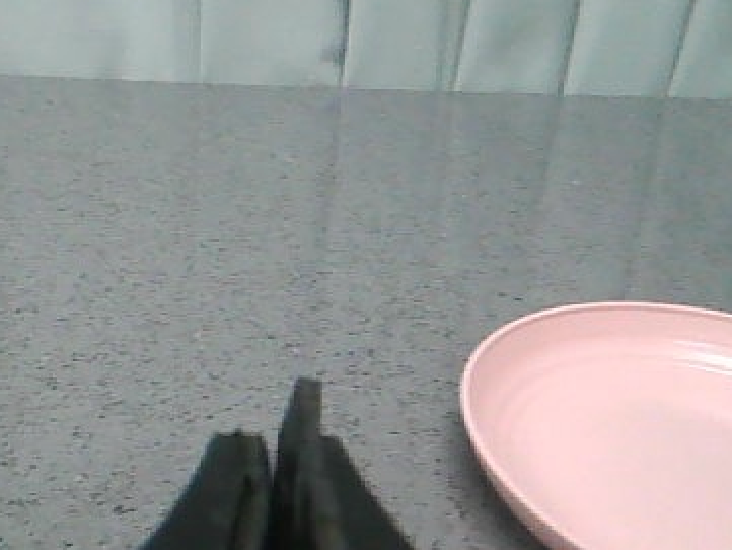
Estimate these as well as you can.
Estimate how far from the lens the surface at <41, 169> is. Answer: Roughly 592 mm.
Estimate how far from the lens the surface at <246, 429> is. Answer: Roughly 377 mm.
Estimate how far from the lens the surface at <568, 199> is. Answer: Roughly 631 mm.
